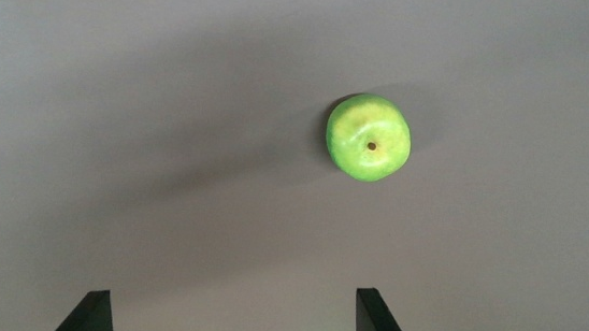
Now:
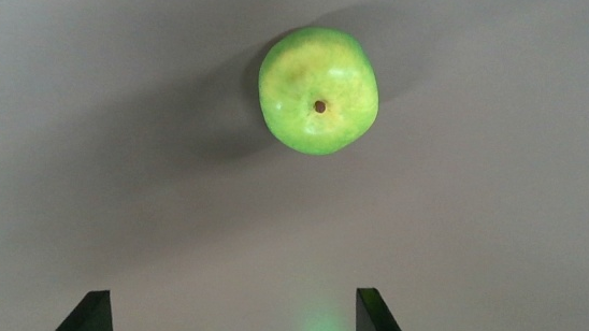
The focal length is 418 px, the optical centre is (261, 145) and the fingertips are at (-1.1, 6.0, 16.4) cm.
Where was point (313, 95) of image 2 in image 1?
[369, 137]
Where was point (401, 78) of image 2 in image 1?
[426, 136]
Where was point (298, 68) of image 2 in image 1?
[361, 118]
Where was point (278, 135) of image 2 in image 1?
[340, 163]
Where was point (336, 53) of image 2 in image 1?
[387, 111]
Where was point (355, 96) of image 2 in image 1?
[397, 140]
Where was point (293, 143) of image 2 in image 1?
[351, 169]
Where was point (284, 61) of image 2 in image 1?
[351, 113]
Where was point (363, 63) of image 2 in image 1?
[403, 121]
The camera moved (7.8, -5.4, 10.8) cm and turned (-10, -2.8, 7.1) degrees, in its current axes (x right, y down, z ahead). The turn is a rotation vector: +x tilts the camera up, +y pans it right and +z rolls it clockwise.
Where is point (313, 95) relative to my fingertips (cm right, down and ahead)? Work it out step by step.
Same point in image 1: (369, 137)
Lens distortion: small
With the camera's turn undone = (369, 137) rotated by (10, 2.8, -7.1) degrees = (387, 47)
Parallax in x = 387 - 313 = 74 px
Pixels from centre = 387 - 261 = 126 px
Depth = (focal length × move right - pixels from centre × move ahead) / parallax = (418 × 7.8 - 126 × 10.8) / 74 = (3260.4 - 1360.8) / 74 = 1899.6 / 74 = 25.7 cm
Right of the camera = (x - centre x) × depth / focal length = (313 - 261) × 25.7 / 418 = 3.2 cm
Down from the camera = (y - centre y) × depth / focal length = (95 - 145) × 25.7 / 418 = -3.1 cm
From the fingertips = (right, down, depth) - fingertips = (3.2, -3.1, 25.7) - (-1.1, 6.0, 16.4) = (4.3, -9.1, 9.3) cm
Would the fingertips close on that exact spot? no
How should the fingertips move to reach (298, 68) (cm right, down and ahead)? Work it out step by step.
Same point in image 1: (361, 118)
Lens distortion: small
With the camera's turn undone = (361, 118) rotated by (10, 2.8, -7.1) degrees = (377, 28)
Parallax in x = 377 - 298 = 79 px
Pixels from centre = 377 - 261 = 116 px
Depth = (focal length × move right - pixels from centre × move ahead) / parallax = (418 × 7.8 - 116 × 10.8) / 79 = (3260.4 - 1252.8) / 79 = 2007.6 / 79 = 25.4 cm
Right of the camera = (x - centre x) × depth / focal length = (298 - 261) × 25.4 / 418 = 2.2 cm
Down from the camera = (y - centre y) × depth / focal length = (68 - 145) × 25.4 / 418 = -4.7 cm
From the fingertips = (right, down, depth) - fingertips = (2.2, -4.7, 25.4) - (-1.1, 6.0, 16.4) = (3.3, -10.7, 9.0) cm
Would the fingertips close on that exact spot? no
